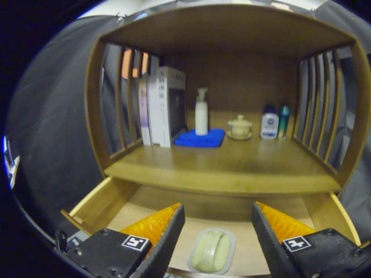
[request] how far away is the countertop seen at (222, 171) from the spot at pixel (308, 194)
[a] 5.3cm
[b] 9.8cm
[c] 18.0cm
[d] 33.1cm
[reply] c
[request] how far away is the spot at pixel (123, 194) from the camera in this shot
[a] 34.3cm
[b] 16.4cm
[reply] a
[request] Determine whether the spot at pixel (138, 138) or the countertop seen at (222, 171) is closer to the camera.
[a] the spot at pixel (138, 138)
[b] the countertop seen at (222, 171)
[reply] b
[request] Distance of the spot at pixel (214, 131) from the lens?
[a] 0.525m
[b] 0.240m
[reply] a
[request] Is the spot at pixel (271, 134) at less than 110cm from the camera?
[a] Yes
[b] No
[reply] a
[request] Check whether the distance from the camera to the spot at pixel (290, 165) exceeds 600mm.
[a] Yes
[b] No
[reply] b
